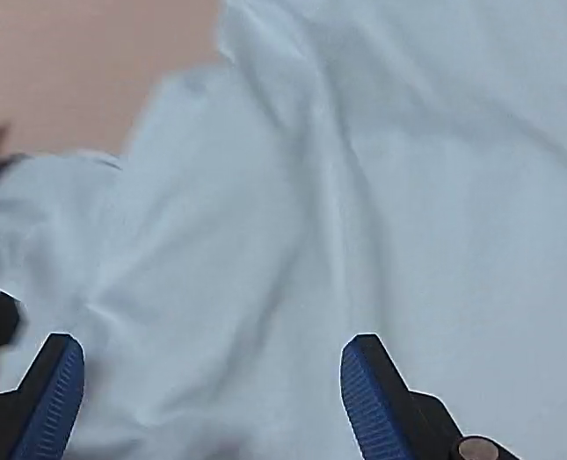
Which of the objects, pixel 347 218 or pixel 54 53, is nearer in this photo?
pixel 347 218

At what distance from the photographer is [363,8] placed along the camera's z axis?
253mm

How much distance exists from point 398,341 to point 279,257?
5.0 centimetres

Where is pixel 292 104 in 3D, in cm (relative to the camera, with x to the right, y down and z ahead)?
(0.4, -5.1, 21.6)

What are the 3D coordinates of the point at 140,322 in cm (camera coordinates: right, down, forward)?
(-4.9, 3.2, 17.9)

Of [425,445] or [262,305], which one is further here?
[262,305]

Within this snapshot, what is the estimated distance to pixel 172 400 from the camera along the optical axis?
17.0 centimetres

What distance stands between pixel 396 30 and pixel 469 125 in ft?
0.236

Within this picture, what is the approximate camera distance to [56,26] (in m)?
0.326

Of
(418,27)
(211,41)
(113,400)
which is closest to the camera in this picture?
(113,400)

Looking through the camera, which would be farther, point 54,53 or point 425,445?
point 54,53

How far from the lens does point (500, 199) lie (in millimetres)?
180

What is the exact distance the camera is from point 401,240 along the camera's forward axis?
0.628ft

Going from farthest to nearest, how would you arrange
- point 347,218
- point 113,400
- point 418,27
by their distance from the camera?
point 418,27, point 347,218, point 113,400

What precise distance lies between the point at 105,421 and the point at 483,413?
125 mm

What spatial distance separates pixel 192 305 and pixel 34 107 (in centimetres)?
18.8

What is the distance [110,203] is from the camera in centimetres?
21.0

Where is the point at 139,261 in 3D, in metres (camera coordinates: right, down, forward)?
(-0.052, 0.012, 0.192)

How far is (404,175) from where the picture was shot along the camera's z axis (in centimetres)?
19.8

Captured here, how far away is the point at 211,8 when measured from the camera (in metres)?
0.292

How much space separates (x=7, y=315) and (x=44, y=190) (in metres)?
0.085

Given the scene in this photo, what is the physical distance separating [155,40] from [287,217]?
0.159 m

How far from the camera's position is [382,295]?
0.610 feet
